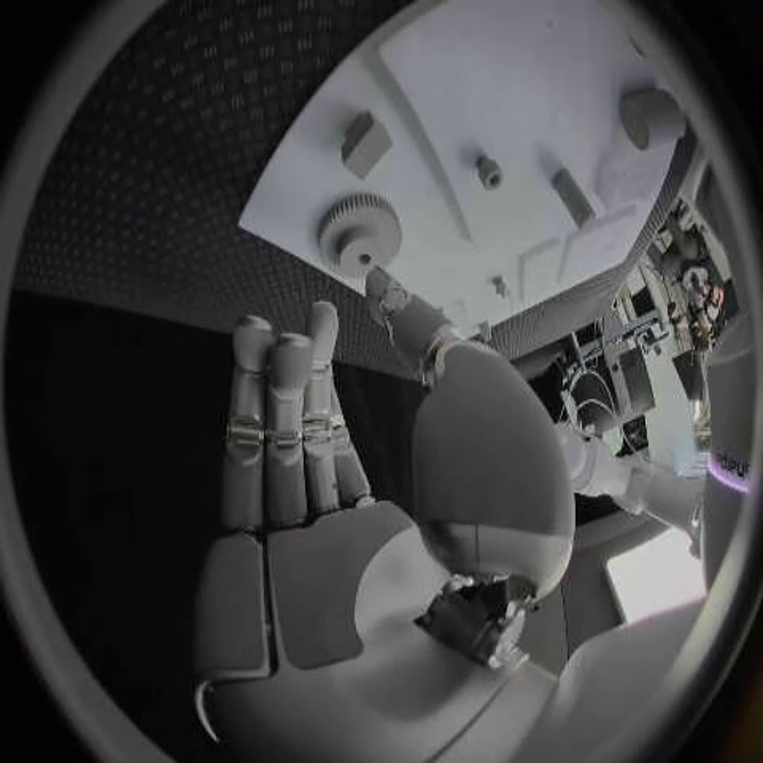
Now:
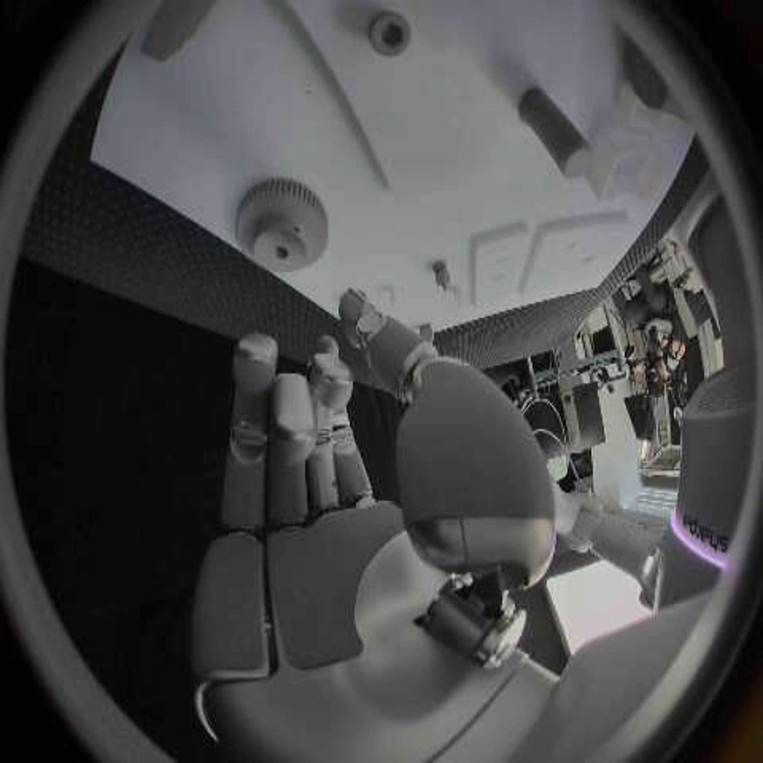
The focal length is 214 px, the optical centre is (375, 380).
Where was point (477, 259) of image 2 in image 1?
[525, 270]
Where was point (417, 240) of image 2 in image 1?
[483, 266]
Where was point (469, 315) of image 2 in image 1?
[519, 309]
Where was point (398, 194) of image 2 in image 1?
[476, 244]
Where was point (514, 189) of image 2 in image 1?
[548, 220]
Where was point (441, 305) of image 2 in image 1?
[499, 308]
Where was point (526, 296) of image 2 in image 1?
[564, 284]
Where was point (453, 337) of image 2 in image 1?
[508, 328]
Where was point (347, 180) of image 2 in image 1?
[442, 238]
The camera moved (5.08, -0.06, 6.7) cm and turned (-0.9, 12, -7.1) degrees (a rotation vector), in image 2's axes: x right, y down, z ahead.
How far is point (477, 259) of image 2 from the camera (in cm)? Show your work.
Match in image 1: (525, 270)
Lens distortion: too large to triangulate
Depth ≈ 17.1 cm
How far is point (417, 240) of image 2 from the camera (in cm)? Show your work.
Match in image 1: (483, 266)
Lens distortion: too large to triangulate
Depth ≈ 15.6 cm
